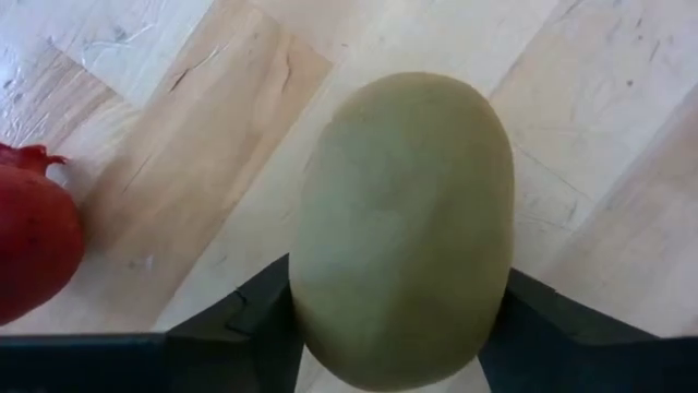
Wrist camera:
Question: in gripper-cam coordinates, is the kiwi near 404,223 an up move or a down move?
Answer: up

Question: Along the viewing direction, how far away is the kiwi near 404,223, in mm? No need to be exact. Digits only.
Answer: 65

